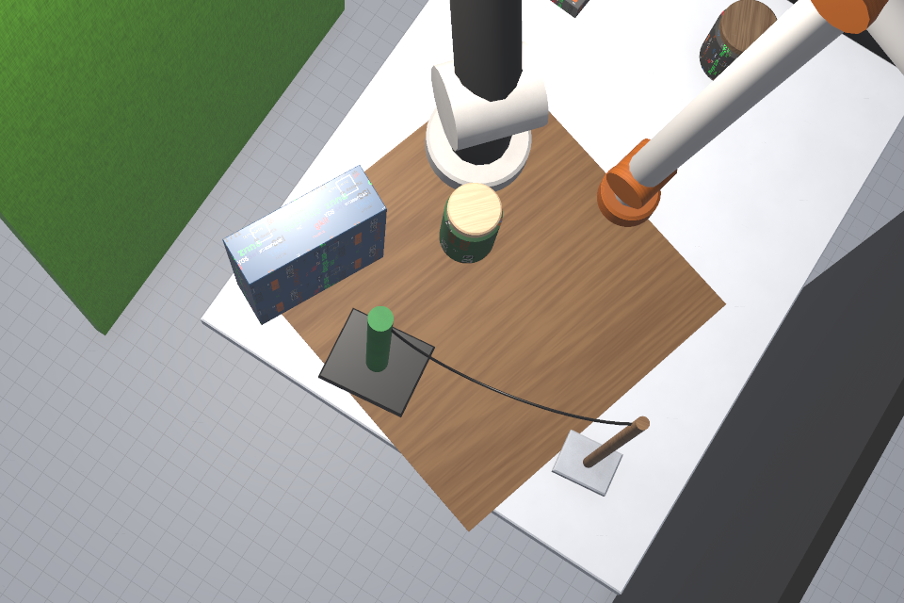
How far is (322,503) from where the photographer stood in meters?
2.413

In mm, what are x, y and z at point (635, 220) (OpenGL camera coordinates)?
(219, 97, -1624)

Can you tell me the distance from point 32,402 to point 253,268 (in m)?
1.162

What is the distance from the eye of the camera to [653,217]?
1.662 metres

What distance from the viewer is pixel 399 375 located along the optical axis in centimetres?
157.7

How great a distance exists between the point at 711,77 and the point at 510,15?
41.8 centimetres

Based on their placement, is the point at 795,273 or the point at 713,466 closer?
the point at 795,273

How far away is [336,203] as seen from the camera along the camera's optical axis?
1.435 metres

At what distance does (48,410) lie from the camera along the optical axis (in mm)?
2418

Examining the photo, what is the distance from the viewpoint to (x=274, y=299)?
4.979 ft

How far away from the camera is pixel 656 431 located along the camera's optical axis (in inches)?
62.98

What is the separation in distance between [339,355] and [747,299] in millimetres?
496

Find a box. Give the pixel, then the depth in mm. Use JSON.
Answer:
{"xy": [308, 244], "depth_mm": 1422}

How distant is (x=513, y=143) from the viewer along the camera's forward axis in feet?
5.356

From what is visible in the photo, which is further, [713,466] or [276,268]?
[713,466]

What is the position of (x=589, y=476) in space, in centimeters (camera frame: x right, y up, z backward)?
(15.8, -20.1, -156.5)

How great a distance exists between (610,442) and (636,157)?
1.088 feet

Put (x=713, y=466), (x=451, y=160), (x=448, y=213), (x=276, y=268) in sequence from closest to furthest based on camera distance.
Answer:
(x=276, y=268) < (x=448, y=213) < (x=451, y=160) < (x=713, y=466)
